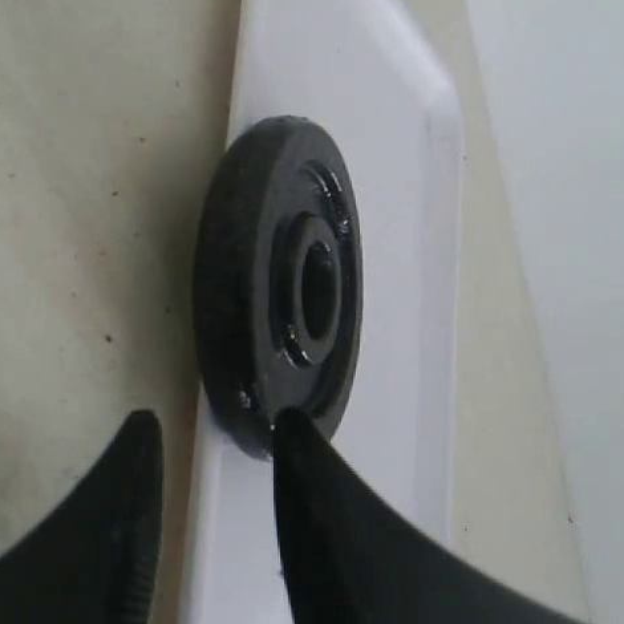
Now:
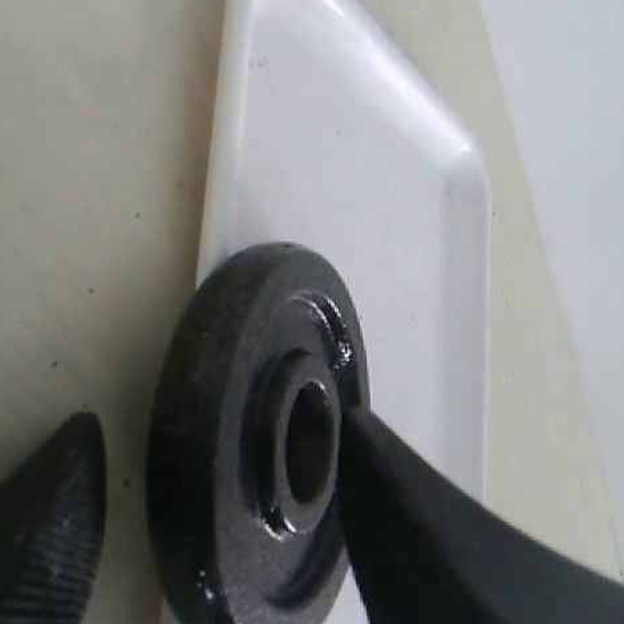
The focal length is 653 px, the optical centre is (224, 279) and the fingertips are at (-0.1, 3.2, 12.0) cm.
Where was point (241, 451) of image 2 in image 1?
[269, 291]
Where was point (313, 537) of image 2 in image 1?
[322, 369]
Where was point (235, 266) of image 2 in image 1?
[260, 127]
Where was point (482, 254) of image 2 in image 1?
[455, 187]
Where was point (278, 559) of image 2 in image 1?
[298, 384]
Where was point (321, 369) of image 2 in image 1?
[327, 232]
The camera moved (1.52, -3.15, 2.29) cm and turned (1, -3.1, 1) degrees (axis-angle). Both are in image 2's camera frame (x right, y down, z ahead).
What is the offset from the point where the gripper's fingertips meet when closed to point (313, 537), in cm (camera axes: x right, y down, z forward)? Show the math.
In image 1: (322, 369)
Lens distortion: small
Without the rotation = (322, 369) rotated by (-1, 3.1, -1) degrees = (360, 380)
Shift in y = 380 - 537 = -157 px
Pixels from centre = 380 - 279 = 101 px
Depth = (focal length * move down - pixels from centre * move ahead) / shift = (653 * (-3.15) - 101 * 2.29) / (-157) = (-2056.95 - 231.29) / (-157) = -2288.24 / (-157) = 14.6 cm
Right of the camera = (x - centre x) * depth / focal length = (313 - 224) * 14.6 / 653 = 2.0 cm
Down from the camera = (y - centre y) * depth / focal length = (537 - 279) * 14.6 / 653 = 5.8 cm
From the fingertips = (right, down, depth) - fingertips = (2.0, 5.8, 14.6) - (-0.1, 3.2, 12.0) = (2.1, 2.6, 2.6) cm
Between the fingers? no
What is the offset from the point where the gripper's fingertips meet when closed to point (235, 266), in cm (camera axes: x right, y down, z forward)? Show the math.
In image 1: (260, 127)
Lens distortion: small
Without the rotation = (260, 127) rotated by (-1, 3.1, -1) degrees = (293, 137)
Shift in y = 137 - 266 = -129 px
Pixels from centre = 137 - 279 = -142 px
Depth = (focal length * move down - pixels from centre * move ahead) / shift = (653 * (-3.15) - (-142) * 2.29) / (-129) = (-2056.95 - (-325.18)) / (-129) = -1731.77 / (-129) = 13.4 cm
Right of the camera = (x - centre x) * depth / focal length = (235 - 224) * 13.4 / 653 = 0.2 cm
Down from the camera = (y - centre y) * depth / focal length = (266 - 279) * 13.4 / 653 = -0.3 cm
From the fingertips = (right, down, depth) - fingertips = (0.2, -0.3, 13.4) - (-0.1, 3.2, 12.0) = (0.3, -3.5, 1.4) cm
Between the fingers? no
